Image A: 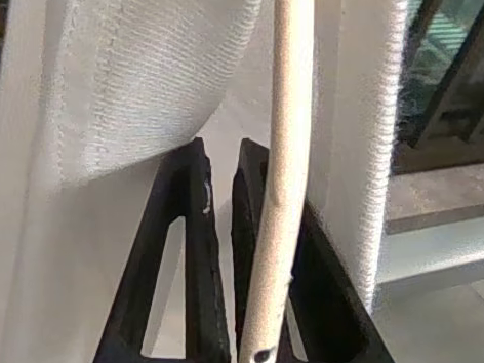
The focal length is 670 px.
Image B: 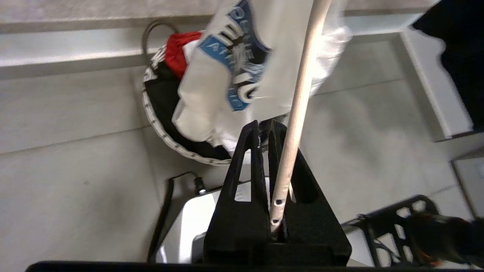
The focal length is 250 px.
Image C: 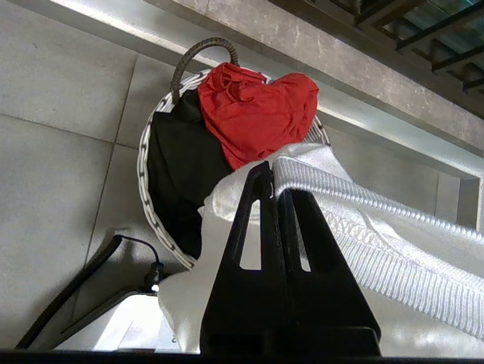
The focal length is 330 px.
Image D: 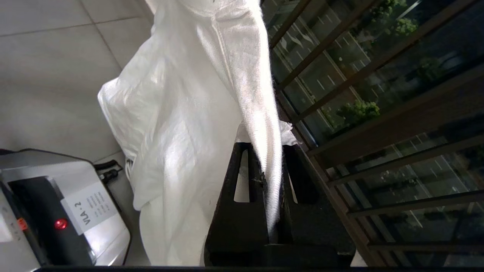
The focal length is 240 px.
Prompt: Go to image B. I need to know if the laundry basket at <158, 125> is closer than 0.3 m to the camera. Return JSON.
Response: {"result": false}

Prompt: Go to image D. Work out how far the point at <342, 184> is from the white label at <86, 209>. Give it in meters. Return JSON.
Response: {"result_m": 0.7}

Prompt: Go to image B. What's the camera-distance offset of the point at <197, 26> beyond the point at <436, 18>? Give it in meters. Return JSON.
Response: {"result_m": 0.2}

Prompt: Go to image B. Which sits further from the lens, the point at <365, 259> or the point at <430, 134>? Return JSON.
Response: {"result": "point at <430, 134>"}

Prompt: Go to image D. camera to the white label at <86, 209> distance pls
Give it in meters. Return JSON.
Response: {"result_m": 0.6}

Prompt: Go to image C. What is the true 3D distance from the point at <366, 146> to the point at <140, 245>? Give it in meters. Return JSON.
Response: {"result_m": 0.8}

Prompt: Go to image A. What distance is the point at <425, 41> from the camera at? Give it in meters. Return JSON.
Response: {"result_m": 1.1}

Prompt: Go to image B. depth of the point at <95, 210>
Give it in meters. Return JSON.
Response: {"result_m": 0.8}

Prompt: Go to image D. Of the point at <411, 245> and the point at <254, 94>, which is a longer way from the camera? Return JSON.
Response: {"result": "point at <411, 245>"}

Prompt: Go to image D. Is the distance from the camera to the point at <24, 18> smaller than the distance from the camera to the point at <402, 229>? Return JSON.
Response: {"result": false}

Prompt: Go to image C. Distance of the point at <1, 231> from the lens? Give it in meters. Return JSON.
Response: {"result_m": 0.7}

